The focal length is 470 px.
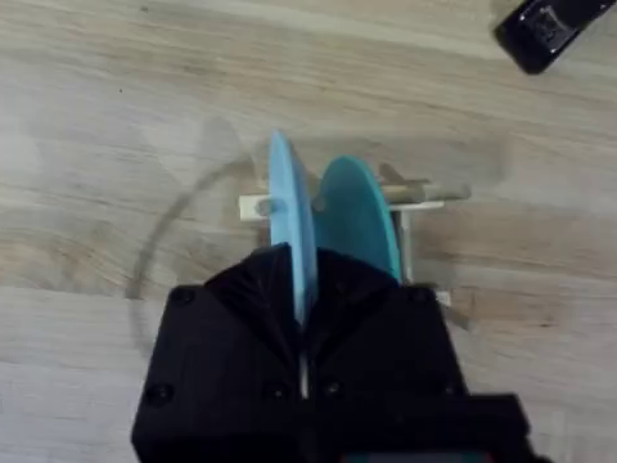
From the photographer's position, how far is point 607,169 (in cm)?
32.4

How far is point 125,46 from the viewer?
0.281 m

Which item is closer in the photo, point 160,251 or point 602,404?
point 160,251

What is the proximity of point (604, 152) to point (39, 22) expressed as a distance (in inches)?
14.64

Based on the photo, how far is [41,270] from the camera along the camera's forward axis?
279 mm

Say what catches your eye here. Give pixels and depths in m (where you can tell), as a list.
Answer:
- dish rack (420, 194): 0.290 m
- darker teal plate (359, 220)
- light blue plate (291, 211)

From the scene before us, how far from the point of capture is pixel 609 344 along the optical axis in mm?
328

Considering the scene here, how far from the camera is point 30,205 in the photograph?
10.90 inches

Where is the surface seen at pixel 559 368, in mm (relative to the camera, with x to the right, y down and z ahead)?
(170, 93, 324)

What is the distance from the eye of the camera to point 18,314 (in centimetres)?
27.8

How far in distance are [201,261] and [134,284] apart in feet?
0.140

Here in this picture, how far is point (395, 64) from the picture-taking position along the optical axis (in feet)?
0.994

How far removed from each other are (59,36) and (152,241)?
13.4 centimetres

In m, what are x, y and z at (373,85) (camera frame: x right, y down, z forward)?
(0.041, -0.094, 0.301)

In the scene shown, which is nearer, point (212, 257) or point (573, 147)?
point (212, 257)

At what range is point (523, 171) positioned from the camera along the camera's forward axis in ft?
1.038

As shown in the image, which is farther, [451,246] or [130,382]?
[451,246]

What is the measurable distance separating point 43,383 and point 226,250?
13.6cm
